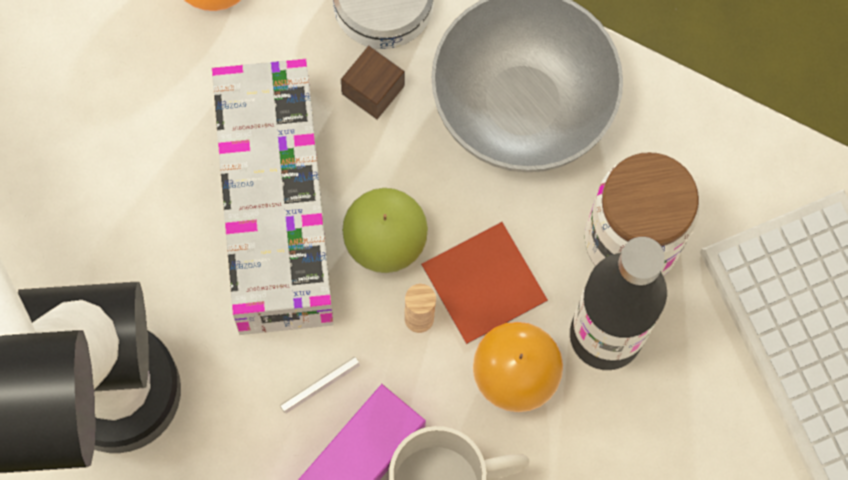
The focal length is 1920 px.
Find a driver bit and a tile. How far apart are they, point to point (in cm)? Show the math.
Driver bit: pixel (320, 385), depth: about 152.8 cm
Tile: pixel (484, 282), depth: about 155.9 cm
Difference in the image plane: about 15.4 cm
Depth difference = 155.9 - 152.8 = 3.1 cm
Distance = sqrt(difference in the image plane^2 + depth difference^2) = sqrt(15.4^2 + 3.1^2) = 15.7 cm
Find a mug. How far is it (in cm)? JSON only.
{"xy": [449, 458], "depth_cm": 151.8}
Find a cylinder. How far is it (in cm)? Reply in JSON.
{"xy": [419, 308], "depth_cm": 148.8}
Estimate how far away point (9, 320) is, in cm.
105.7
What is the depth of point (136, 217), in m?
1.572
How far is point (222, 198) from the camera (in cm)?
157.8
